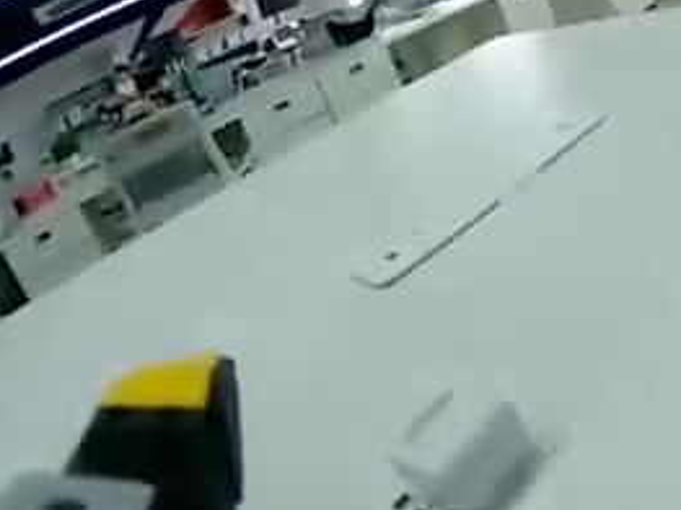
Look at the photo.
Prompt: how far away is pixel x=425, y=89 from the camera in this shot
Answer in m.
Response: 1.024 metres

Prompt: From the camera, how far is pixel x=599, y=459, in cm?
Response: 19.8 centimetres

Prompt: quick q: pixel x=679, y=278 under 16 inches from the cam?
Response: Yes

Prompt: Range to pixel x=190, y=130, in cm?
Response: 193.2 centimetres

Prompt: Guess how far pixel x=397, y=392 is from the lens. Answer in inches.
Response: 12.0 inches

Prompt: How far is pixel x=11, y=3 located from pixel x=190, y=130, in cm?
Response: 428.2 centimetres

